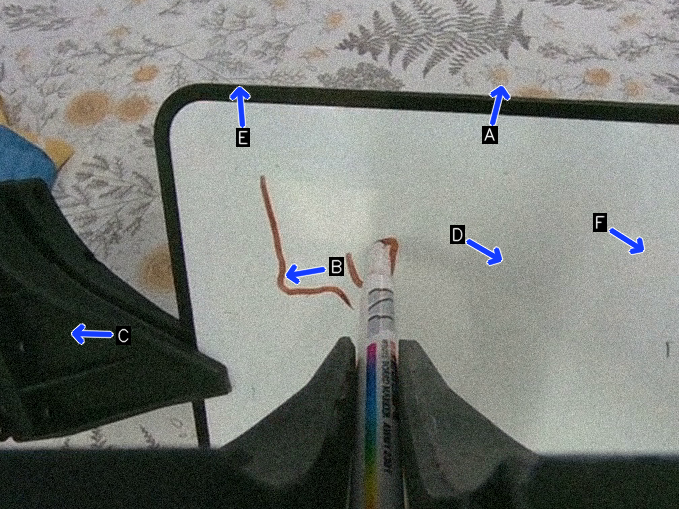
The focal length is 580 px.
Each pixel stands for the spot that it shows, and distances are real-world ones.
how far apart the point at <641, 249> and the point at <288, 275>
5.0 inches

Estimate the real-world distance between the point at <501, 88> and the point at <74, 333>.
13.6 inches

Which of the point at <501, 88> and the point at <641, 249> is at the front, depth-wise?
The point at <641, 249>

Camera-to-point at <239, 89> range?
8.1 inches

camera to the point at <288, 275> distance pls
8.9 inches

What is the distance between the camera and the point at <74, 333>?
9.6 inches

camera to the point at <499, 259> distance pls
8.1 inches

